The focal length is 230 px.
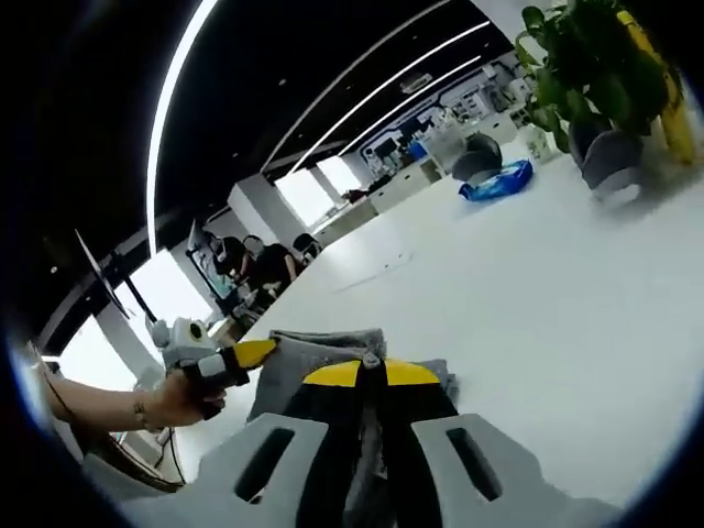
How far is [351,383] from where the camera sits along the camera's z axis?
3.11 inches

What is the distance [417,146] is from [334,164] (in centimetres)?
282.7

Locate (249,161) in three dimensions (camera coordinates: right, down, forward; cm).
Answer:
(-223.6, -184.3, 382.3)

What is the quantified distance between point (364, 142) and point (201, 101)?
173.72 inches

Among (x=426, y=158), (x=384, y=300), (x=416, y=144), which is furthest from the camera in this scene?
(x=416, y=144)

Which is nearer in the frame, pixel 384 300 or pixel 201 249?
pixel 384 300

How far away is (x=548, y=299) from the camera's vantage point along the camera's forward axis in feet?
0.50

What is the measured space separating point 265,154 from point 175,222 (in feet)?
7.62

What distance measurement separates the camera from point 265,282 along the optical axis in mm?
2325

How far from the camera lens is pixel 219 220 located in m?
4.50

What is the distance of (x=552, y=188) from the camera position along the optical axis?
0.888ft

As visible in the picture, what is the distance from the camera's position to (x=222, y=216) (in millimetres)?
4582

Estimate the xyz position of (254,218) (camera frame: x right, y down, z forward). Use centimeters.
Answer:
(-221.2, -76.8, 425.4)

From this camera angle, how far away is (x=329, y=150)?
5477 mm

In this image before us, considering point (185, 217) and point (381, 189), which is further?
point (185, 217)

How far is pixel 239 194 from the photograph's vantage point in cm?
411.1

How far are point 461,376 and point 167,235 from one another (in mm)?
5354

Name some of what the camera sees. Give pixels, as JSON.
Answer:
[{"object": "grey cloth towel", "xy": [318, 358]}]
